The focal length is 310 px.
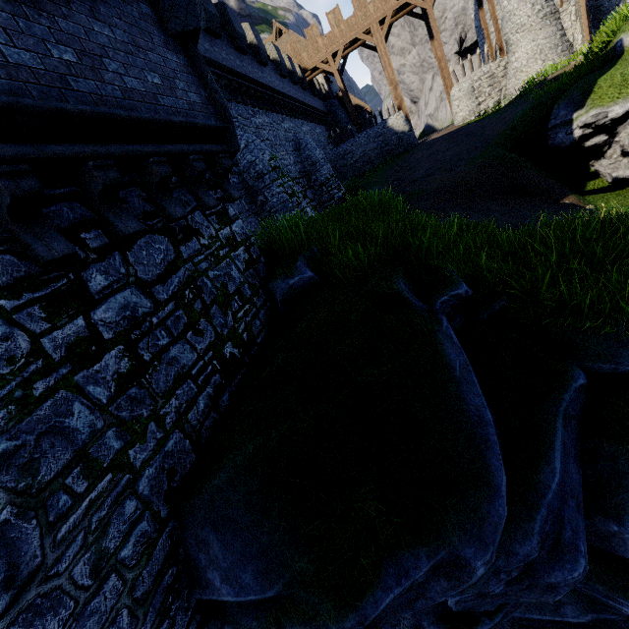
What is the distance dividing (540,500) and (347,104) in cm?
3194

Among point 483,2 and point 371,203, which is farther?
point 483,2

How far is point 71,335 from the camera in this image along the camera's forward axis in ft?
10.2

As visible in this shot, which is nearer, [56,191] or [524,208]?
[56,191]

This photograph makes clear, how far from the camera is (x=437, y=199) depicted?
1359cm

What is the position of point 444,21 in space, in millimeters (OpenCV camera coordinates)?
(18555, -41802, 44812)

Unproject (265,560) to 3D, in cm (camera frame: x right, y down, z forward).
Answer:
(-47, 238, 304)

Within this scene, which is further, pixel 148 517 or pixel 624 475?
pixel 624 475

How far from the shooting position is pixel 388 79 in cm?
2642

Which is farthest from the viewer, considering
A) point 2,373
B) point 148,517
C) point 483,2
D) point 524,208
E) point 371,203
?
point 483,2

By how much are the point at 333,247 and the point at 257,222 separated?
7.40 metres

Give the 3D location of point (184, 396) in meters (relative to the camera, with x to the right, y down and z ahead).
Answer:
(-1.68, 1.06, 4.06)

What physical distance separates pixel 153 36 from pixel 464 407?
7.21m

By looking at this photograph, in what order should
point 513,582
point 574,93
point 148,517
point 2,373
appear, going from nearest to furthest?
point 2,373
point 148,517
point 513,582
point 574,93

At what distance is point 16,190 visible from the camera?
276cm

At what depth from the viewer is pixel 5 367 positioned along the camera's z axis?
8.54ft

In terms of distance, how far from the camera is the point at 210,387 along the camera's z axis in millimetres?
4500

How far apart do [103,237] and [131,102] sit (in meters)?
1.94

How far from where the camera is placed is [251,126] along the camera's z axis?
16031 mm

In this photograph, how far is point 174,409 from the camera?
3.87m

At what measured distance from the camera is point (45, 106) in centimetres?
303

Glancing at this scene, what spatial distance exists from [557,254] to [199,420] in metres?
6.33

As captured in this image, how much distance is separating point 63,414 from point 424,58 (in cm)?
6915
